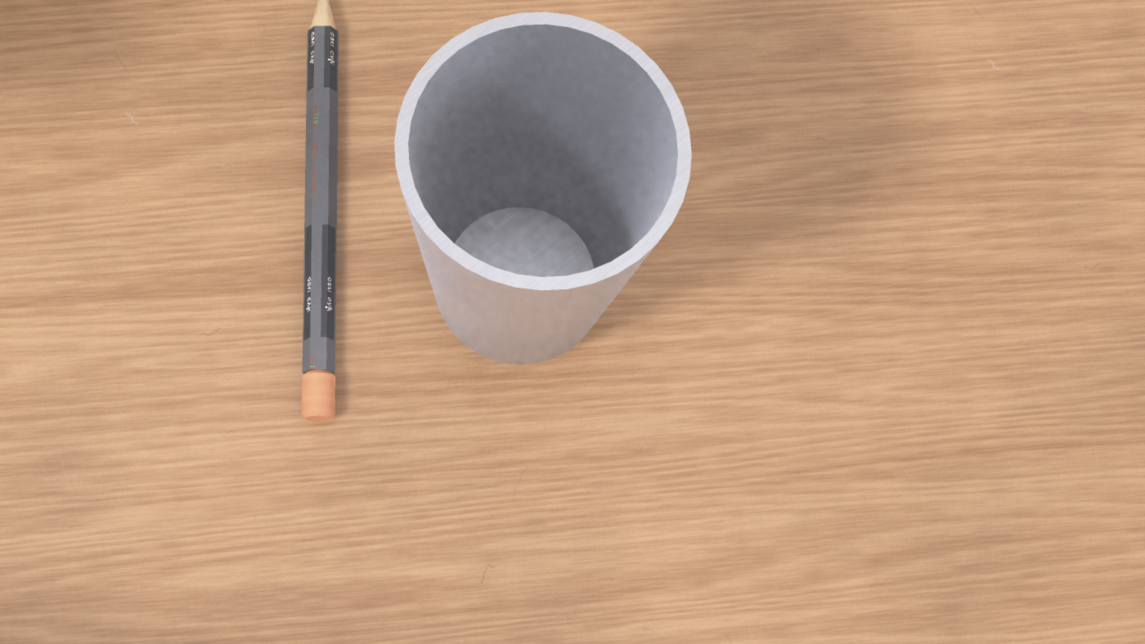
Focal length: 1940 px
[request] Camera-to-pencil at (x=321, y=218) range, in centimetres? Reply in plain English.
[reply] I'd estimate 51.2 cm.
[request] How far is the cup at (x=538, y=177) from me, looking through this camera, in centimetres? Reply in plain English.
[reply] 50.5 cm.
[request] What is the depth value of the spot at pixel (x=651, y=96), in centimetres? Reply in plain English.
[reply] It's about 43.7 cm away.
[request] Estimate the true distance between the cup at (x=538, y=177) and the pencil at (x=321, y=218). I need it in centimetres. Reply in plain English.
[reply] Around 5.9 cm, point to point.
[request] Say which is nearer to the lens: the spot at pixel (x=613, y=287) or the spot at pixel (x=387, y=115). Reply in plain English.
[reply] The spot at pixel (x=613, y=287) sits closer.
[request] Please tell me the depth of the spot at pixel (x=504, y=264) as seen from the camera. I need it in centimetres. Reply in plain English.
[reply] 51.7 cm, roughly.
